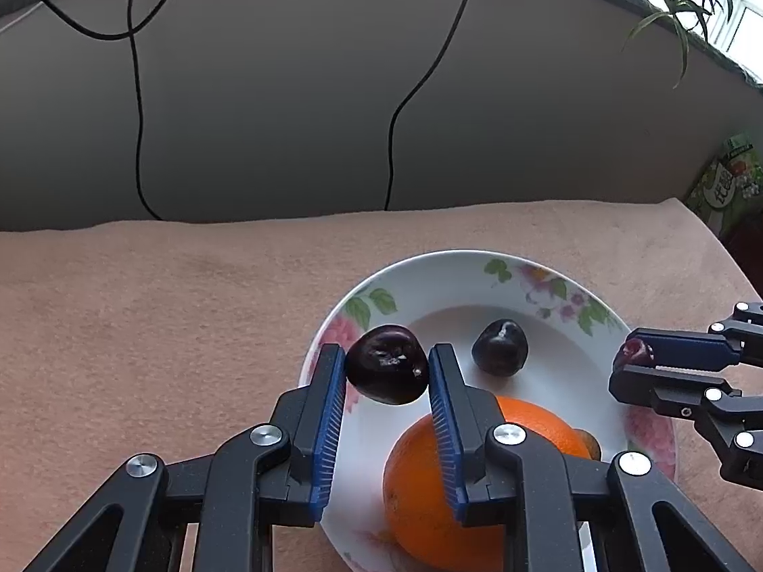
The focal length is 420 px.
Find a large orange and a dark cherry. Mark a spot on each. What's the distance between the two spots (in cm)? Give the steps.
Large orange: pixel (423, 525), depth ≈ 10.1 cm
Dark cherry: pixel (385, 362), depth ≈ 11.1 cm
Offset across the image ≈ 5.0 cm
Depth offset = 11.1 − 10.1 = 1.0 cm
Straight-line distance = √(offset across the image² + depth offset²) = √(5.0² + 1.0²) = 5.1 cm
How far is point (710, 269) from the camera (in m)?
0.32
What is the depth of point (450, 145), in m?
0.42
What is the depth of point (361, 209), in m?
0.45
